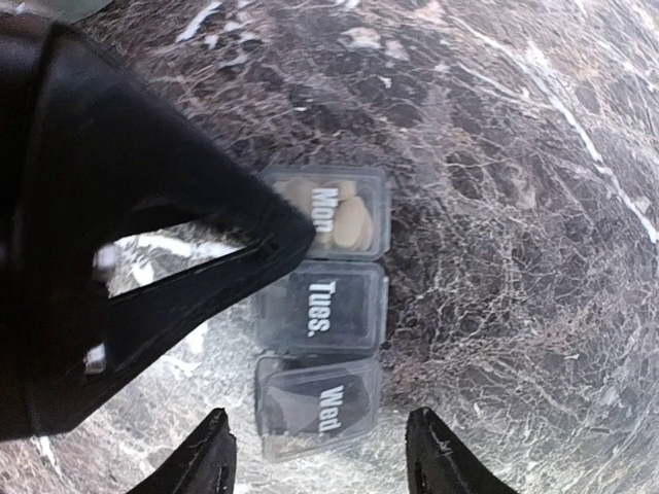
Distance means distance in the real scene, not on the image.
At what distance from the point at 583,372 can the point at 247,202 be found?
0.159 m

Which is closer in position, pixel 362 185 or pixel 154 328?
pixel 154 328

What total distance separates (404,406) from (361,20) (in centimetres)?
15.8

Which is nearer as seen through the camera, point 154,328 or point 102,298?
point 102,298

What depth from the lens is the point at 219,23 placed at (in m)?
0.128

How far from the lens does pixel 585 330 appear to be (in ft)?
0.403

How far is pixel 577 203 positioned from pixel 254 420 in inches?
6.38

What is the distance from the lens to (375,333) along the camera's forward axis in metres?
0.103

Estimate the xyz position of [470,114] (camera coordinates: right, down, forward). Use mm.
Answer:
(60, -53, 125)

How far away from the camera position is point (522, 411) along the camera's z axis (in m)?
0.123

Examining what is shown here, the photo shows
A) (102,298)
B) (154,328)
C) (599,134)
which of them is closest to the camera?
(102,298)

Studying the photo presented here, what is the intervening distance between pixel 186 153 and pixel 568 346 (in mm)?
159

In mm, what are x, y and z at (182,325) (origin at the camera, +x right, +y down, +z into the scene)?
(-30, 17, 72)

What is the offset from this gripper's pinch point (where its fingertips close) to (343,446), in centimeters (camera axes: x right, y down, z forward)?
(0.9, 2.6, 3.1)

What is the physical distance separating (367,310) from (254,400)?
0.061 m

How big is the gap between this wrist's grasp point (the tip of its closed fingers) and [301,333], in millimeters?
29

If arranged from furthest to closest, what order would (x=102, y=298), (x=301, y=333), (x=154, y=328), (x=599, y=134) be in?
(x=599, y=134)
(x=301, y=333)
(x=154, y=328)
(x=102, y=298)

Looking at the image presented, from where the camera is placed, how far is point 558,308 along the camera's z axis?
0.405 ft

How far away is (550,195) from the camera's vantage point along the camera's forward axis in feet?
0.407

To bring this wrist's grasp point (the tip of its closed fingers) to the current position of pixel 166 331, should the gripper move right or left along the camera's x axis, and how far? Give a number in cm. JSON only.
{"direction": "left", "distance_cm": 3.3}

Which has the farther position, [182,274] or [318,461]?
[318,461]

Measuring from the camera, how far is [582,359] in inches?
4.83

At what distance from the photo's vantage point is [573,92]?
4.88 inches

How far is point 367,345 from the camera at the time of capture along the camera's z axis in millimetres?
103

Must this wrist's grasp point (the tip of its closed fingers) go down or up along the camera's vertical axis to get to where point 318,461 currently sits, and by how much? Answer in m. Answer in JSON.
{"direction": "down", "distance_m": 0.035}

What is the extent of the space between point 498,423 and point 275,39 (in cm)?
18.6

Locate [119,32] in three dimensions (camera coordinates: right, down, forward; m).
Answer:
(-0.097, -0.104, 0.130)
